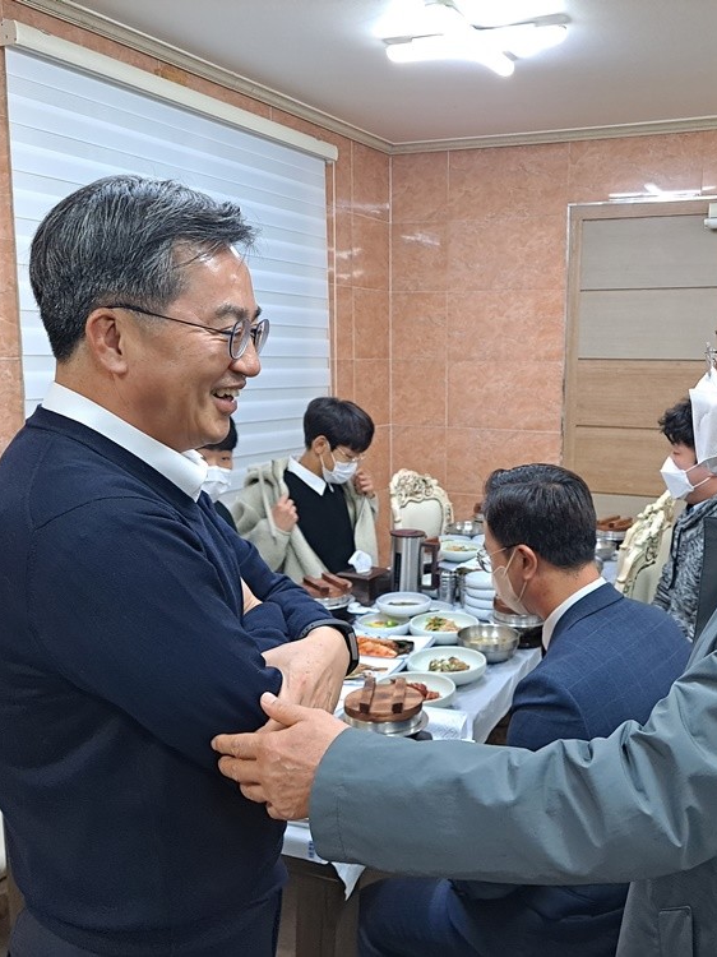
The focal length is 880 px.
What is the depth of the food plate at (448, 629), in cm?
229.6
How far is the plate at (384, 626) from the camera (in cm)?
234.0
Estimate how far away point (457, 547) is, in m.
3.115
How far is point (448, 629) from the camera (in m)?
2.274
